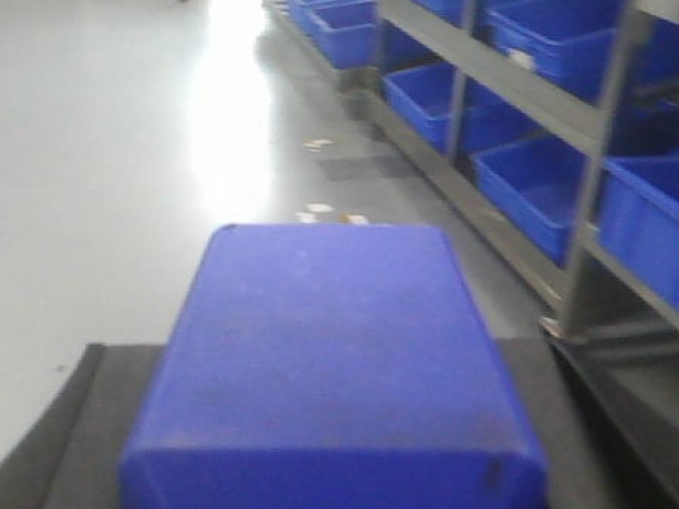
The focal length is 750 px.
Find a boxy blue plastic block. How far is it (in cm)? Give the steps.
Location: (331, 425)
Edges: (145, 399), (518, 399)
Span in the image = 518 - 145 = 373 px
Physical span ≈ 4.1 cm
Depth = focal length * physical span / span in the image = 750 * 4.1 / 373 = 8.2 cm
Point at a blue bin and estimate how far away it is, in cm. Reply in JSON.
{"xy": [529, 176], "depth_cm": 201.8}
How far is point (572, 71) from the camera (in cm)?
153.1
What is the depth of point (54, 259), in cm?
199.2
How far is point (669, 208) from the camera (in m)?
1.238
